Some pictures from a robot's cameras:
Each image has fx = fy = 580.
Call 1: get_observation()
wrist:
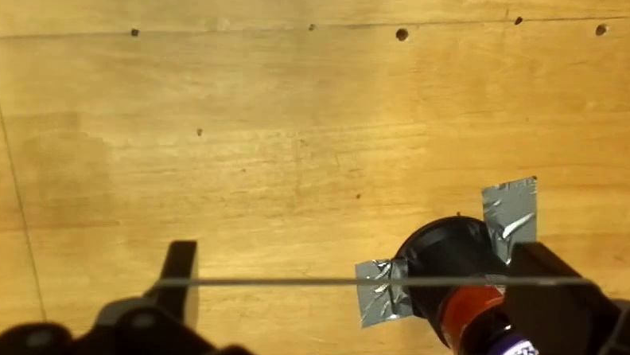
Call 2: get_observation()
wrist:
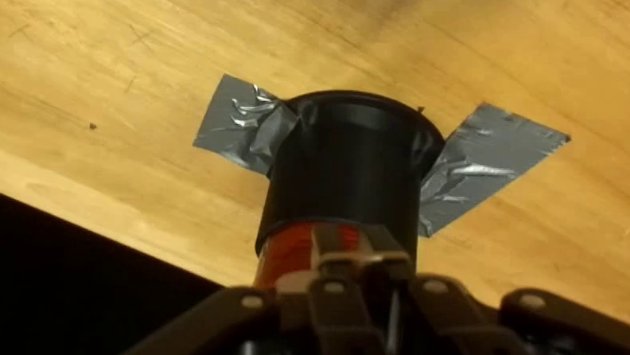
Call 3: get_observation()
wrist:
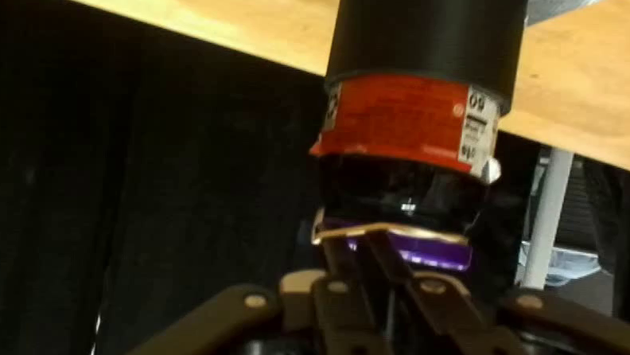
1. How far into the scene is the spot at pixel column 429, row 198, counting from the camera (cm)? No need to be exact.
Looking through the camera, the spot at pixel column 429, row 198 is about 23 cm away.
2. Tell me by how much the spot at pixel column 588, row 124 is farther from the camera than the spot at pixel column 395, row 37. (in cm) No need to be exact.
Measured from the camera, the spot at pixel column 588, row 124 sits behind the spot at pixel column 395, row 37 by 30 cm.
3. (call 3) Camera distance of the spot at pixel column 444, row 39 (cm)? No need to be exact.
Relative to the camera, the spot at pixel column 444, row 39 sits at a depth of 23 cm.
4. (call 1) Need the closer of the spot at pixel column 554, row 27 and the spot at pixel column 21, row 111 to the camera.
Looking at the spot at pixel column 554, row 27 and the spot at pixel column 21, row 111, the camera sits closer to the spot at pixel column 21, row 111.
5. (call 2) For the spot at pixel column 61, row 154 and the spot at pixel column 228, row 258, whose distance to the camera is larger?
Ranking the spot at pixel column 61, row 154 and the spot at pixel column 228, row 258 by depth, the farther comes out as the spot at pixel column 228, row 258.
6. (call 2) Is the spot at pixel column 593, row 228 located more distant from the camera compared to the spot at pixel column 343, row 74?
Yes.
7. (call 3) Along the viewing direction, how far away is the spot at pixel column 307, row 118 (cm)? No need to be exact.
The spot at pixel column 307, row 118 sits 76 cm from the camera.
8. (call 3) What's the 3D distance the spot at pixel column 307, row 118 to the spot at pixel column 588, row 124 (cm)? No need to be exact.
The distance of the spot at pixel column 307, row 118 from the spot at pixel column 588, row 124 is about 34 cm.
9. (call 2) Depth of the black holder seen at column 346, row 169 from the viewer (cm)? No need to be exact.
The black holder seen at column 346, row 169 has a depth from the camera of 28 cm.
